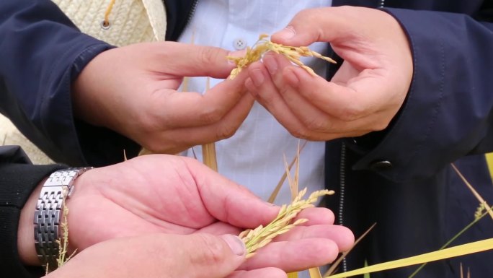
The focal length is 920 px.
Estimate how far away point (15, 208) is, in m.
0.558
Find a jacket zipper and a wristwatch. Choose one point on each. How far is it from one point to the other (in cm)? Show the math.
Jacket zipper: at (342, 194), depth ≈ 66.2 cm
Wristwatch: at (52, 213), depth ≈ 55.2 cm
Gap across the image ≈ 18.5 cm
Depth gap = 66.2 − 55.2 = 11.0 cm
Total distance = √(gap across the image² + depth gap²) = √(18.5² + 11.0²) = 21.5 cm
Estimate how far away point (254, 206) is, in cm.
54.4
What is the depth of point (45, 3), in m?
0.653
